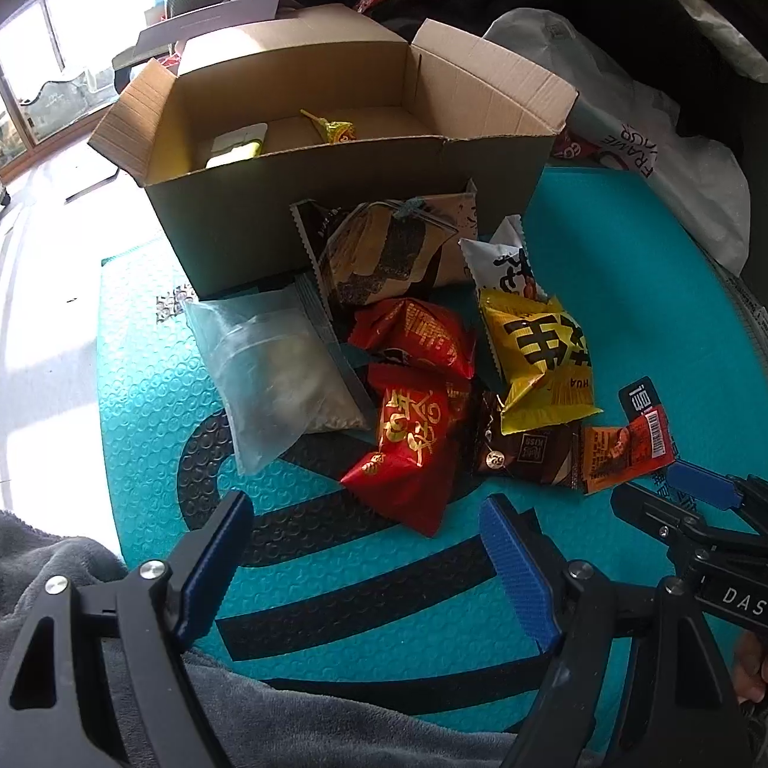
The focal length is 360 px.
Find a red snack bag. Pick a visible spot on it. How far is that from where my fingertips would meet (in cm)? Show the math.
Where the fingertips would meet: at (362, 494), depth ≈ 13.1 cm
Red snack bag: at (412, 331), depth ≈ 16.1 cm
Ahead = object depth - fingertip depth = 16.1 - 13.1 = 3.0 cm
Right of the fingertips ≈ 2.2 cm
Down from the fingertips ≈ -6.5 cm
Straight-line distance = √(ahead² + right² + down²) = √(3.0² + 2.2² + (-6.5)²) = 7.5 cm
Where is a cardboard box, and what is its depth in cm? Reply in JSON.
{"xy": [445, 110], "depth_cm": 24.6}
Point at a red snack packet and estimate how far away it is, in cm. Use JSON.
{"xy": [405, 481], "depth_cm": 15.0}
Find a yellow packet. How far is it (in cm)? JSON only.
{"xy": [540, 348], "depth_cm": 14.8}
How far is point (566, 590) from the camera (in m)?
0.067
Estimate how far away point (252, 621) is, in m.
0.142
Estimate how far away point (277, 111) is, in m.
0.274
